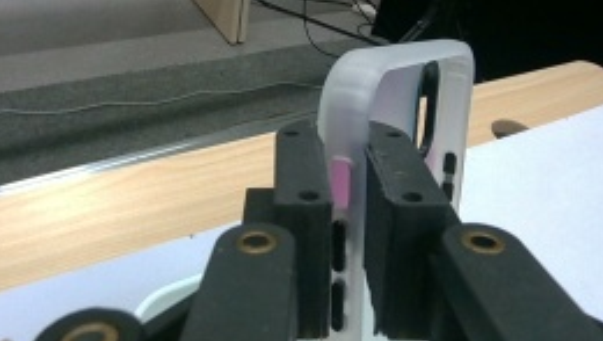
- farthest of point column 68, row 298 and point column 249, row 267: point column 68, row 298
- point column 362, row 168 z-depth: 109 mm
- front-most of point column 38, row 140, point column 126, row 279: point column 126, row 279
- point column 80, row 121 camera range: 1392 mm
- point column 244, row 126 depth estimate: 1481 mm
